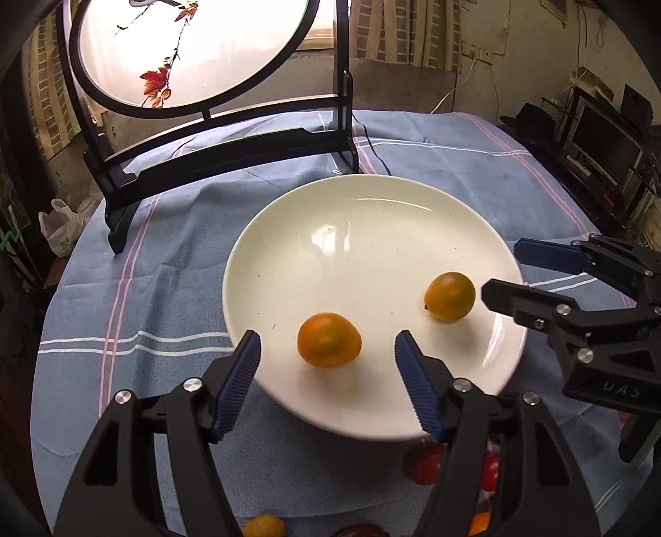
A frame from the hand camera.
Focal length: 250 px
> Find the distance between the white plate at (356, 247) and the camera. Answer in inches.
9.4 inches
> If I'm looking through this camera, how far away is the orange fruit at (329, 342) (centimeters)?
14.9 centimeters
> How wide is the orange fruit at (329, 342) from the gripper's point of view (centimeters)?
4.1 centimeters
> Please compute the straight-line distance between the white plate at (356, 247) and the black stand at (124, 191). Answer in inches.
13.3 inches
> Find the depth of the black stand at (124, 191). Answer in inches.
10.6 inches
